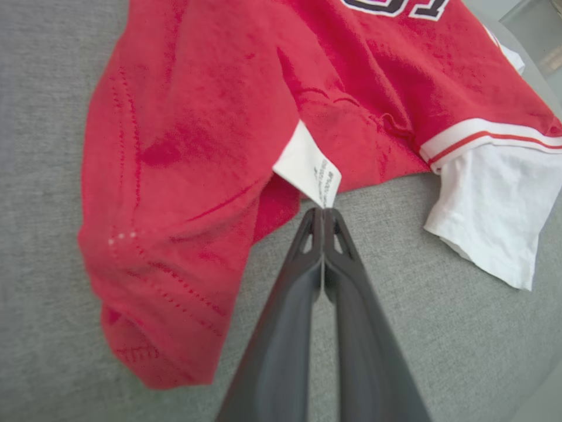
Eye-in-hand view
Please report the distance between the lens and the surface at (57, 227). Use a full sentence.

The surface at (57, 227) sits 10.7 centimeters from the camera.

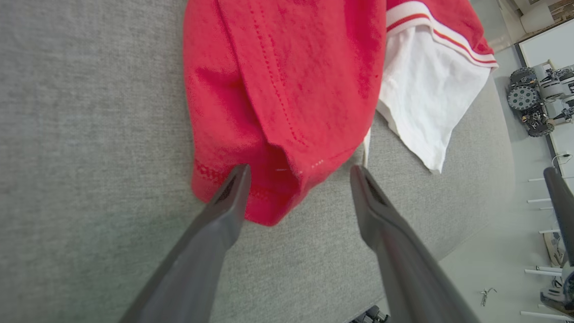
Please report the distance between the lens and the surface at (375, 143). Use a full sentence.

The surface at (375, 143) sits 18.3 centimeters from the camera.

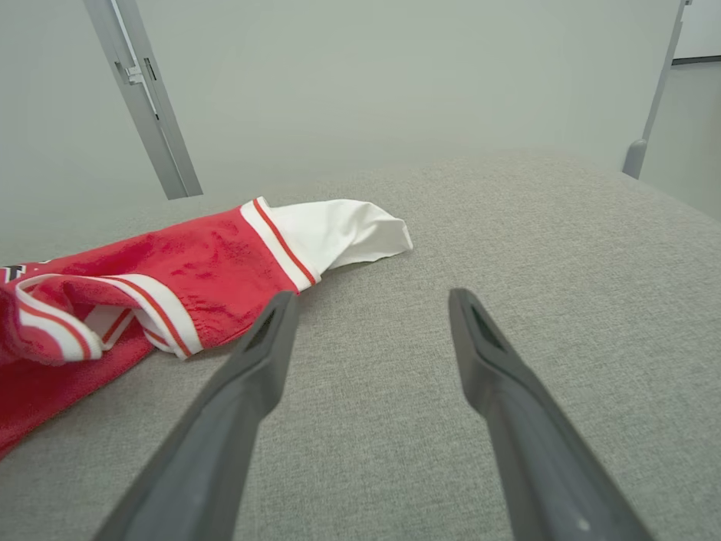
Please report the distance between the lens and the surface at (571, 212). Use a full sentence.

The surface at (571, 212) sits 34.3 centimeters from the camera.

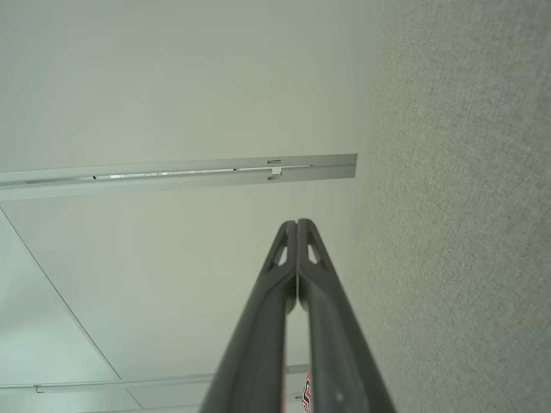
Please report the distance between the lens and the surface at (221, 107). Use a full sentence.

The surface at (221, 107) sits 67.2 centimeters from the camera.

